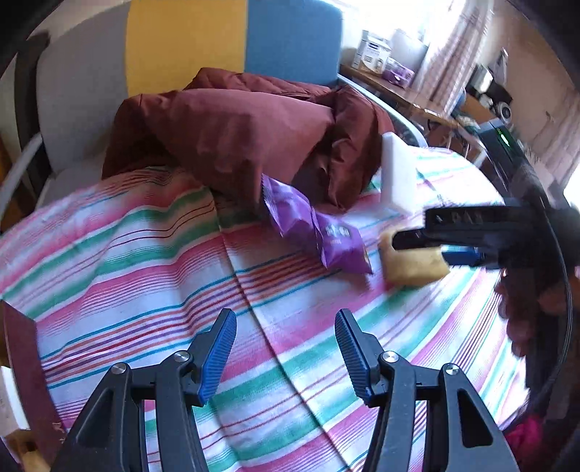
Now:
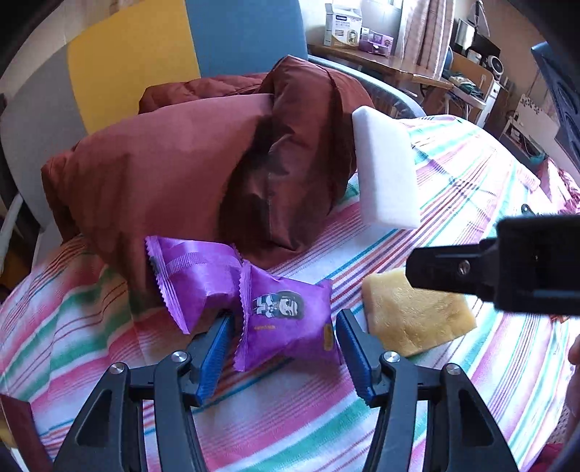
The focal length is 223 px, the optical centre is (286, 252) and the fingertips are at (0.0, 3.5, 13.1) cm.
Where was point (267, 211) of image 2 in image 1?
[329, 181]
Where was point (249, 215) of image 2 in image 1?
[315, 181]
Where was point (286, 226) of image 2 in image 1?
[336, 194]
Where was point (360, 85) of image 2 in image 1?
[387, 115]
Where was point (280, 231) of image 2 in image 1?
[333, 195]
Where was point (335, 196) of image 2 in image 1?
[364, 185]
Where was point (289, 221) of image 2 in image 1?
[338, 191]
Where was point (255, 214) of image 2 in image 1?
[319, 181]
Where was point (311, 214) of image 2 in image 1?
[352, 190]
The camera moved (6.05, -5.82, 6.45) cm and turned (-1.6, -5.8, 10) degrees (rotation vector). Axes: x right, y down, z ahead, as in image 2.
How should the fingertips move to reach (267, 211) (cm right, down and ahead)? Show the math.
Match in image 1: (329, 181)
Lens distortion: small
Corrected for the turn = (329, 181) rotated by (1.6, 5.8, -10) degrees = (339, 164)
Parallax in x = 339 - 267 = 72 px
Pixels from centre = 339 - 286 = 53 px
Depth = (focal length * move right - pixels from centre * move ahead) / parallax = (223 * 6.05 - 53 * 6.45) / 72 = (1349.15 - 341.85) / 72 = 1007.3 / 72 = 14.0 cm
Right of the camera = (x - centre x) * depth / focal length = (267 - 286) * 14.0 / 223 = -1.2 cm
Down from the camera = (y - centre y) * depth / focal length = (211 - 252) * 14.0 / 223 = -2.6 cm
From the fingertips = (right, down, depth) - fingertips = (-1.2, -2.6, 14.0) - (0.0, 3.5, 13.1) = (-1.2, -6.1, 0.9) cm
Would the fingertips close on that exact spot? no
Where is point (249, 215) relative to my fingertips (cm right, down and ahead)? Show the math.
Match in image 1: (315, 181)
Lens distortion: small
Corrected for the turn = (315, 181) rotated by (1.6, 5.8, -10) degrees = (325, 167)
Parallax in x = 325 - 249 = 76 px
Pixels from centre = 325 - 286 = 39 px
Depth = (focal length * move right - pixels from centre * move ahead) / parallax = (223 * 6.05 - 39 * 6.45) / 76 = (1349.15 - 251.55) / 76 = 1097.6 / 76 = 14.4 cm
Right of the camera = (x - centre x) * depth / focal length = (249 - 286) * 14.4 / 223 = -2.4 cm
Down from the camera = (y - centre y) * depth / focal length = (215 - 252) * 14.4 / 223 = -2.4 cm
From the fingertips = (right, down, depth) - fingertips = (-2.4, -2.4, 14.4) - (0.0, 3.5, 13.1) = (-2.4, -5.9, 1.3) cm
Would the fingertips close on that exact spot? no
